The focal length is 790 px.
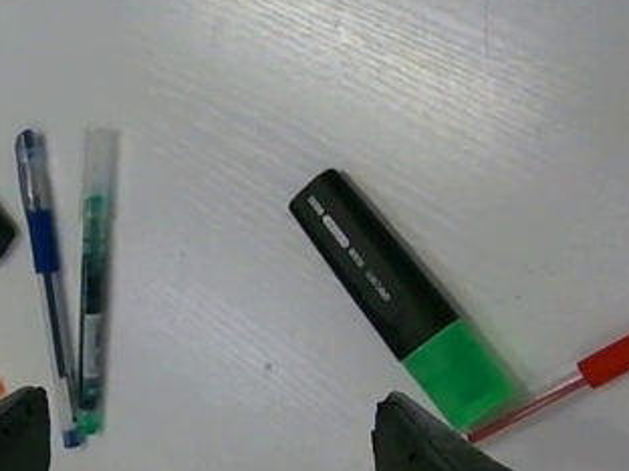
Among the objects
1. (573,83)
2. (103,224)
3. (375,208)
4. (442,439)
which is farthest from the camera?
(103,224)

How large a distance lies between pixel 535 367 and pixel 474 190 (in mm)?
66

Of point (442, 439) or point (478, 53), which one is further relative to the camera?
point (478, 53)

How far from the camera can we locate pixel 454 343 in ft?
0.92

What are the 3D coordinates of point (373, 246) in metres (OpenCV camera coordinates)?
(0.021, 0.004, 0.290)

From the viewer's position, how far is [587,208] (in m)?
0.27

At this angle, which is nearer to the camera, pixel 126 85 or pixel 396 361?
pixel 396 361

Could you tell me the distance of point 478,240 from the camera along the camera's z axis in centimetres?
28.8

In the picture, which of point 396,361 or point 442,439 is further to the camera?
point 396,361

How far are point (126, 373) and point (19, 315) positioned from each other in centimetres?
6.6

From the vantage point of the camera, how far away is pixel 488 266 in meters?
0.29

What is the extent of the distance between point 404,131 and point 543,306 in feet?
0.26

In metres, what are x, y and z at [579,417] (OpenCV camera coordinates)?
(0.091, 0.064, 0.279)

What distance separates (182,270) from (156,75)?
0.08m

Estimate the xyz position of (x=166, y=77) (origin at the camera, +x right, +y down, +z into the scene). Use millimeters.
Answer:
(-62, -65, 331)

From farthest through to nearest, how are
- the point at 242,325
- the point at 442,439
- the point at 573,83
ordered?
the point at 242,325 → the point at 573,83 → the point at 442,439

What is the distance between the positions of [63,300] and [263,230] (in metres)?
0.11

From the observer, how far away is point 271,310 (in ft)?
1.05

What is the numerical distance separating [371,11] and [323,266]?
0.314ft

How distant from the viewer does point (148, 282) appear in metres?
0.34

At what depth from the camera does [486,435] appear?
28.7 centimetres

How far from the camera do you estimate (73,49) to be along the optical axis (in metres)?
0.35

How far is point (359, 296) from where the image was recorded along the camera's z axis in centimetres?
29.3
